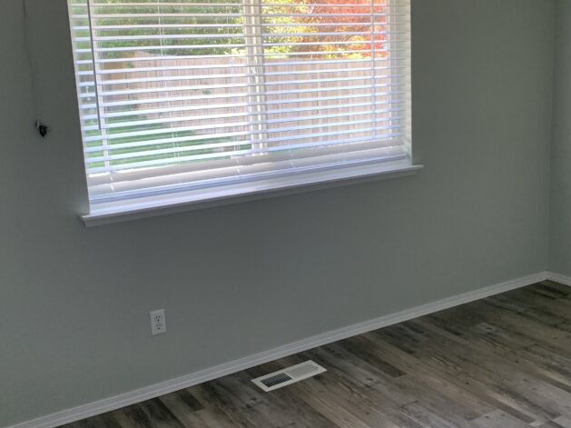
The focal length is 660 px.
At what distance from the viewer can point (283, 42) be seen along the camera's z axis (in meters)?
3.16

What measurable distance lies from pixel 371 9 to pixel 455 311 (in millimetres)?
1781

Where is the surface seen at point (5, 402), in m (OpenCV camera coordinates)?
(-1.13, 0.76, 2.73)

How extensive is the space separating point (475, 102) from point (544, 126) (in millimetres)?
628

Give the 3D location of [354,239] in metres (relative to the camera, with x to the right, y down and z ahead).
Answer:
(0.37, 0.13, 3.50)

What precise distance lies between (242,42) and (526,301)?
2.29 m

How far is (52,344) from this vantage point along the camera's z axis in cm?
279

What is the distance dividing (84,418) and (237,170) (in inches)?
50.2

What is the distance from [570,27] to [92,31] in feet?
9.18

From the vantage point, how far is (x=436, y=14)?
3493 millimetres

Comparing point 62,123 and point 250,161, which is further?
point 250,161

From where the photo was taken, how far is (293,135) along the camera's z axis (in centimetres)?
327

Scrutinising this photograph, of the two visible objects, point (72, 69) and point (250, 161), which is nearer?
point (72, 69)

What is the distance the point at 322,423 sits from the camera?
2746 millimetres

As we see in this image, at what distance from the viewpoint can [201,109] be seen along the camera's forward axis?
300cm

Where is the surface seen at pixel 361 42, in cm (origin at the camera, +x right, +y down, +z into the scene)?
(40, -89, 338)

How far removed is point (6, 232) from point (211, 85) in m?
1.06

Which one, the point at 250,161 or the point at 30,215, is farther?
the point at 250,161

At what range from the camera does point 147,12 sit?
2812 mm

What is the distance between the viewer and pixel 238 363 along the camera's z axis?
324 centimetres

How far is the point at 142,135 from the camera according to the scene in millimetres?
2888
